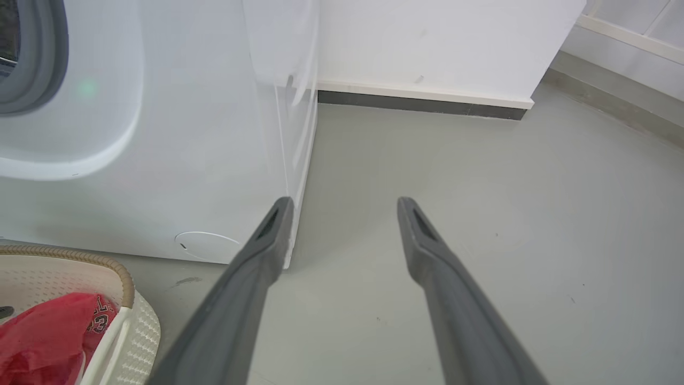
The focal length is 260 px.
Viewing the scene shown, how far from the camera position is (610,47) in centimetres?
103.3

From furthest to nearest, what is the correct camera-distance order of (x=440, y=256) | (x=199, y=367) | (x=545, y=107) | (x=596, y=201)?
1. (x=545, y=107)
2. (x=596, y=201)
3. (x=440, y=256)
4. (x=199, y=367)

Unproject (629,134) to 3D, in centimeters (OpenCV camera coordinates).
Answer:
(100.4, -19.0, 86.0)

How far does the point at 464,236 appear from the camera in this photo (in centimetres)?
56.8

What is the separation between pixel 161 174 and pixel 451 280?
0.312 meters

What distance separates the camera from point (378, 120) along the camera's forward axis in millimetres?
836

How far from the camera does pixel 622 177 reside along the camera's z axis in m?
0.717

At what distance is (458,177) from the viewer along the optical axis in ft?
2.247

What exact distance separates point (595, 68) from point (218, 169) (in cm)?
152.3

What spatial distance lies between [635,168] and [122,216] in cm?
125.7

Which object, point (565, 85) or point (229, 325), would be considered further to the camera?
point (565, 85)

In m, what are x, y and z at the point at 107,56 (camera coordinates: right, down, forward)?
(-0.192, -0.109, 0.207)

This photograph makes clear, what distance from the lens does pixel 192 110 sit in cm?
22.1

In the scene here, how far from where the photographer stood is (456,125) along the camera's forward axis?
835 mm

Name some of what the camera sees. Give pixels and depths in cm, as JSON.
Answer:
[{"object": "white wall", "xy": [427, 42], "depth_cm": 72.1}]

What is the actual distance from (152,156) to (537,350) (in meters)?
0.624

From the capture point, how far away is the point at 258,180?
28.6 centimetres

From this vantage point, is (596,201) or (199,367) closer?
(199,367)
